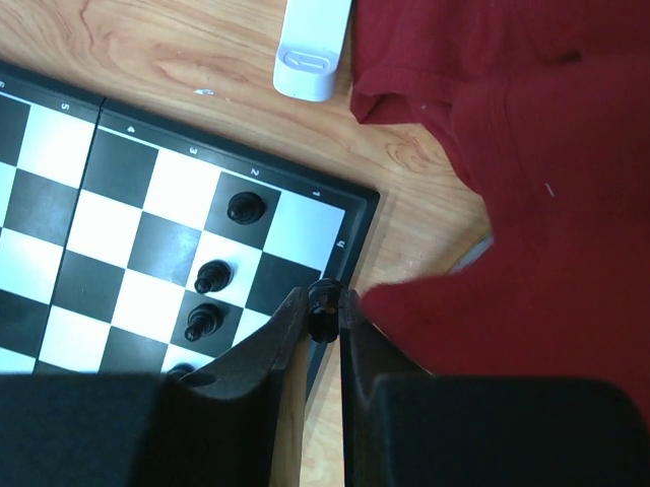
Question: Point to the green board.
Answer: No green board in view

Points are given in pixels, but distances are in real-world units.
Question: Find the distance between pixel (37, 235) and pixel (121, 190). A rough figure will do. Write numbers in words.
Answer: Fifty millimetres

